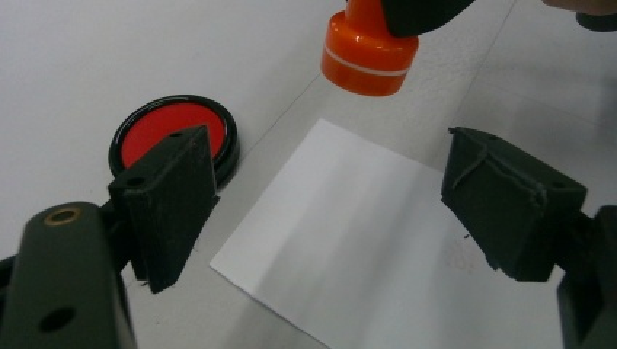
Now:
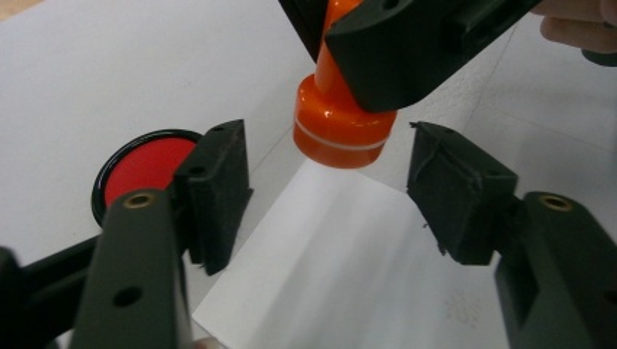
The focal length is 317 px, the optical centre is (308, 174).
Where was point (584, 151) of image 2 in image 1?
[571, 123]
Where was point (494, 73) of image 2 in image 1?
[490, 52]
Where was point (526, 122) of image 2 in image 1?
[519, 97]
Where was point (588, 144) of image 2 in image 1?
[575, 117]
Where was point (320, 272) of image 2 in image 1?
[329, 226]
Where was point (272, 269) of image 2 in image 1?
[284, 223]
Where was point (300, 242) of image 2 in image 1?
[310, 199]
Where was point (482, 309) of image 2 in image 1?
[478, 257]
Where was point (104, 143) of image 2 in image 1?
[115, 108]
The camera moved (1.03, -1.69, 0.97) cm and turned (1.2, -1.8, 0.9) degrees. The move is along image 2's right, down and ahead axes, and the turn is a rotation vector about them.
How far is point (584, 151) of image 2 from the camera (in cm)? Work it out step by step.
In image 1: (571, 123)
Lens distortion: small
Corrected for the turn = (571, 123) rotated by (-1.2, 1.8, -0.9) degrees = (587, 124)
Shift in y = 124 - 151 = -27 px
Pixels from centre = 124 - 174 = -50 px
Depth = (focal length · move down - pixels from centre · move ahead) / shift = (317 · (-1.69) - (-50) · 0.97) / (-27) = (-535.73 - (-48.5)) / (-27) = -487.23 / (-27) = 18.0 cm
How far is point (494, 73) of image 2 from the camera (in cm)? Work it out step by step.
In image 1: (490, 52)
Lens distortion: small
Corrected for the turn = (490, 52) rotated by (-1.2, 1.8, -0.9) degrees = (500, 54)
Shift in y = 54 - 73 = -19 px
Pixels from centre = 54 - 174 = -120 px
Depth = (focal length · move down - pixels from centre · move ahead) / shift = (317 · (-1.69) - (-120) · 0.97) / (-19) = (-535.73 - (-116.4)) / (-19) = -419.33 / (-19) = 22.1 cm
